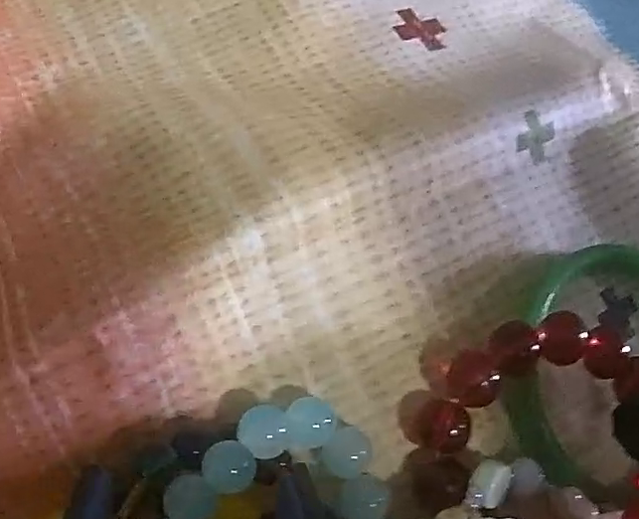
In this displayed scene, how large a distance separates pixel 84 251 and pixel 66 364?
30 millimetres

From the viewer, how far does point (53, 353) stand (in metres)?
0.122

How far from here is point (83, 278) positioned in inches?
5.26

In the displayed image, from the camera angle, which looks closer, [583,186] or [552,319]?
[552,319]

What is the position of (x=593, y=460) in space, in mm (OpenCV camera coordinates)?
(75, 50, 145)

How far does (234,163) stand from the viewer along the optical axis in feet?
0.499

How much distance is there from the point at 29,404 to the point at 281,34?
0.131 metres

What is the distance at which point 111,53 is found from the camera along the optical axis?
0.567 feet

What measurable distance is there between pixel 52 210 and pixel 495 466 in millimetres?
125

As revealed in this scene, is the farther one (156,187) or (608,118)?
(608,118)

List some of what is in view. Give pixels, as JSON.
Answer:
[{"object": "red bracelet", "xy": [451, 422]}]

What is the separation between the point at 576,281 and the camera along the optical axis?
6.53 inches

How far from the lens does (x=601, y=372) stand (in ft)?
0.459

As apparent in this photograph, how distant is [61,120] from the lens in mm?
158

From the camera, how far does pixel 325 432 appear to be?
0.133 meters

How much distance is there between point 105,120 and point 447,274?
0.331ft

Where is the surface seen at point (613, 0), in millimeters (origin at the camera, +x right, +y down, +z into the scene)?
(132, -113, 227)
